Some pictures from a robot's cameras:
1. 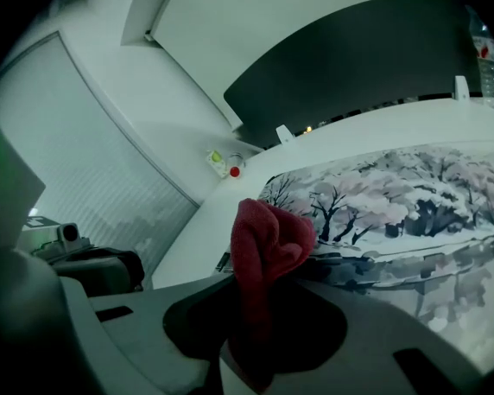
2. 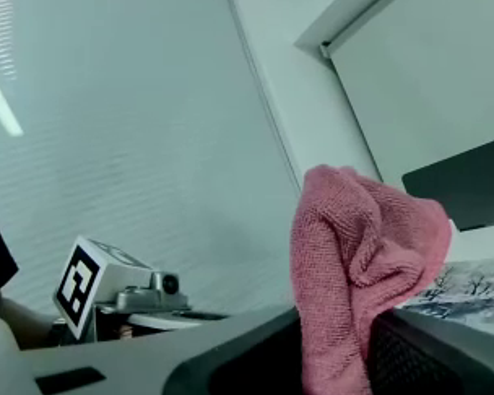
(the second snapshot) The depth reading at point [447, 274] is 43.7 cm.
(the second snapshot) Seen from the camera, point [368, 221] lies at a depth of 8.5 cm.
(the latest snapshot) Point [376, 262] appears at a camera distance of 8.4 cm.
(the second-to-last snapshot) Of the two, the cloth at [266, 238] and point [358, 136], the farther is point [358, 136].
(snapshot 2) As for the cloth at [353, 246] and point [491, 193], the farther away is point [491, 193].
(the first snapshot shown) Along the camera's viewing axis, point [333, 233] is 11.1 cm out.
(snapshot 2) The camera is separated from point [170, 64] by 80.4 cm.
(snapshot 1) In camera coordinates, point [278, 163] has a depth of 32.7 cm.
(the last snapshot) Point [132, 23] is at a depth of 77.3 cm.
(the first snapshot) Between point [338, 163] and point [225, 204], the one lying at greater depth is point [225, 204].
